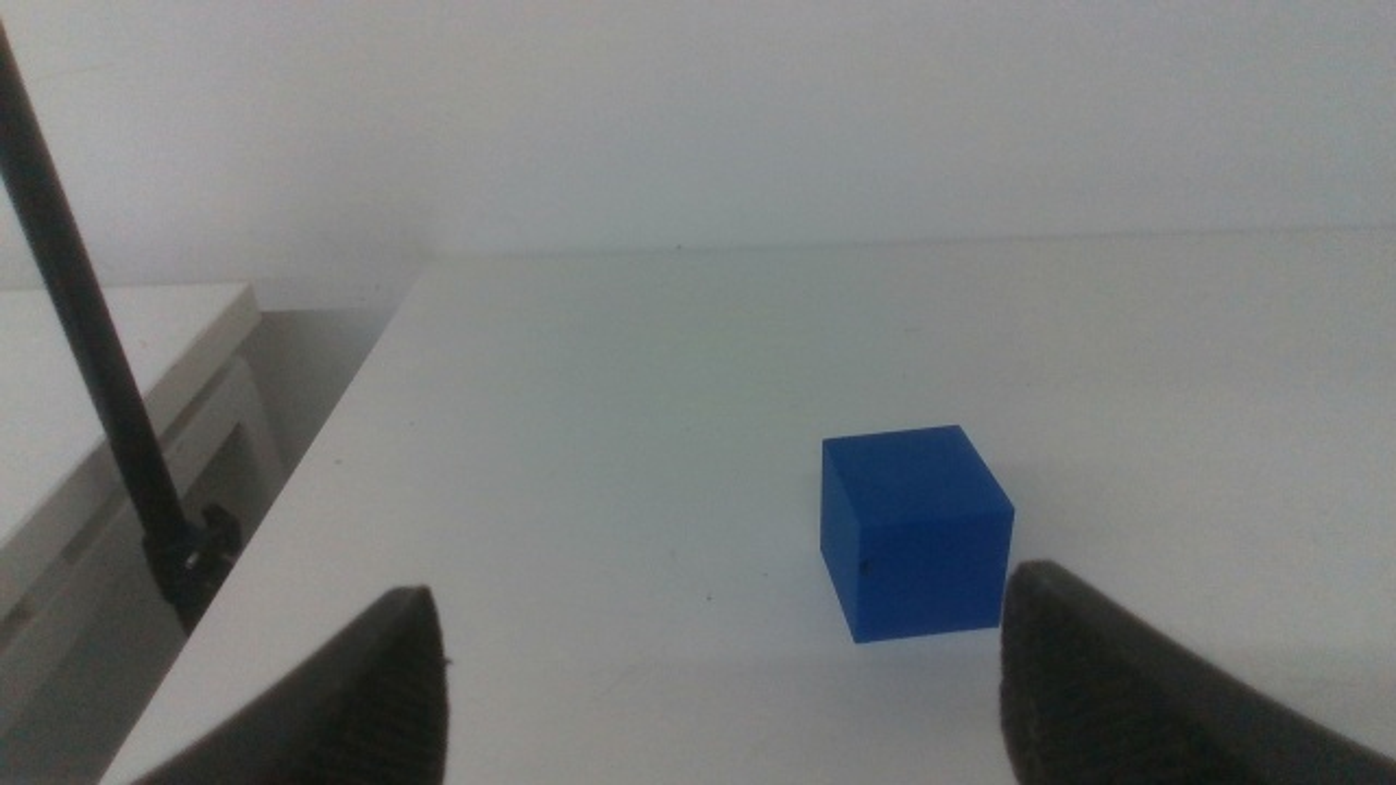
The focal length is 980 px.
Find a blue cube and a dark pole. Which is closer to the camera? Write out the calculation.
Blue cube: pixel (919, 509), depth ≈ 31.0 cm
Dark pole: pixel (177, 541), depth ≈ 48.4 cm
Comparison: 31.0 < 48.4
Answer: blue cube
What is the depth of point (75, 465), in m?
0.454
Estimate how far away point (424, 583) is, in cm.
37.4
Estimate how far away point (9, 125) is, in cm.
38.1
